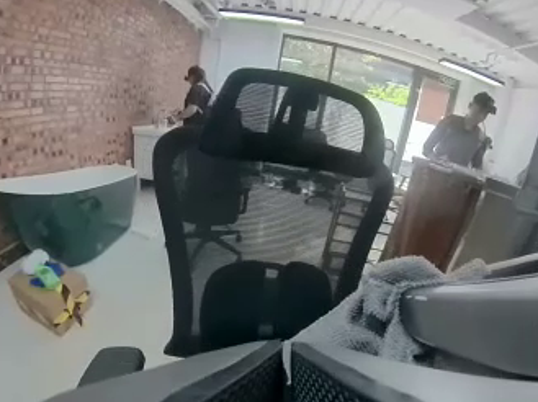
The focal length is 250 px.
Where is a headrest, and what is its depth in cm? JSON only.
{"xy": [265, 115], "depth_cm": 40.0}
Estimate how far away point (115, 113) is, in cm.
209.2
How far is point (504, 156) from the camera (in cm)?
335.8
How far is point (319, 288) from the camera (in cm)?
56.7
